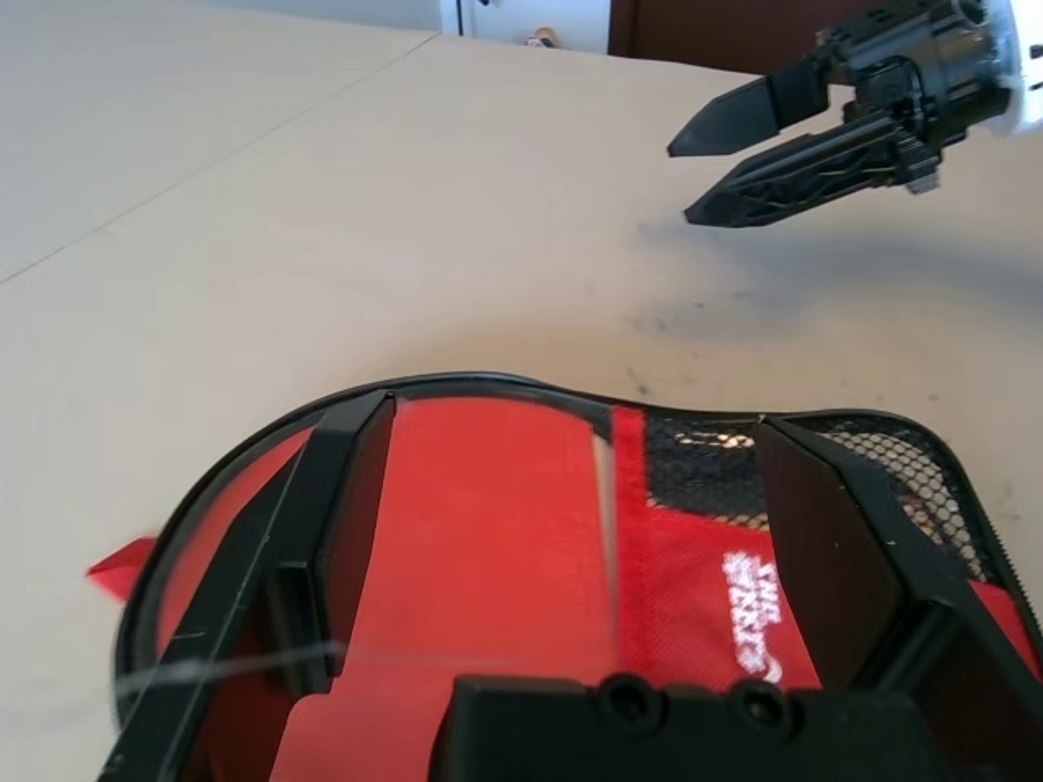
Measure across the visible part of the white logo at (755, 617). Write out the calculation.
Real span ≈ 1.3 cm
Opposite edges: (732, 621), (779, 613)
Span in the image = √((779 − 732)² + (621 − 613)²) = 48 px
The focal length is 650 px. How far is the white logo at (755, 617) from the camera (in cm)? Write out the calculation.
Depth = focal length × real span ÷ span in the image = 650 × 1.3 ÷ 48 = 17.6 cm
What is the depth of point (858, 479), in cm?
9.6
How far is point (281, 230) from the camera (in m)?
0.39
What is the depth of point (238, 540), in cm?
8.1
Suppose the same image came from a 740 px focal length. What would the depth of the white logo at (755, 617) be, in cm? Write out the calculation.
Depth = focal length × real span ÷ span in the image = 740 × 1.3 ÷ 48 = 20.0 cm
